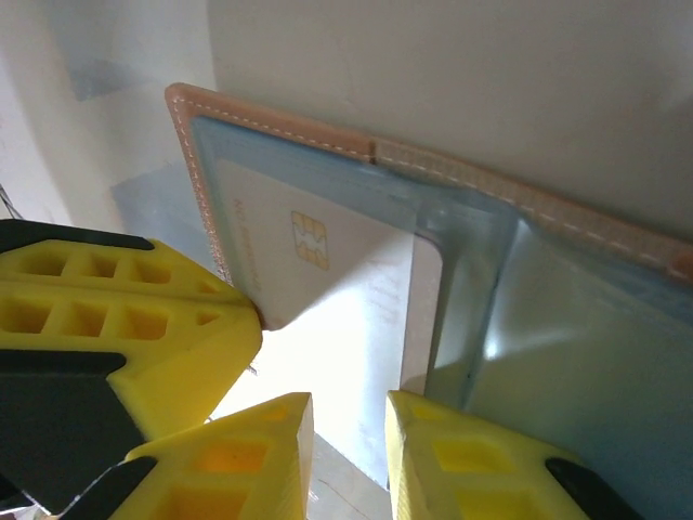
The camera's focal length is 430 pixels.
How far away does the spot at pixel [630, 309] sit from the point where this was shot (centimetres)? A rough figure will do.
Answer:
Maybe 5 centimetres.
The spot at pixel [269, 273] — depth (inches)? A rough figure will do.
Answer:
4 inches from the camera.
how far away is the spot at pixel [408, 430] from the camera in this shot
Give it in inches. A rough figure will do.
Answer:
Approximately 3 inches.
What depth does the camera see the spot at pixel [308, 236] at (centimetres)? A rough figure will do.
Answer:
Roughly 9 centimetres from the viewpoint.
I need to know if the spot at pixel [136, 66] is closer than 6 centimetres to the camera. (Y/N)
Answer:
N
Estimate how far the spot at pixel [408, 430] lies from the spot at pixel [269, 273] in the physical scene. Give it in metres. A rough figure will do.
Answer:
Just about 0.05 metres.
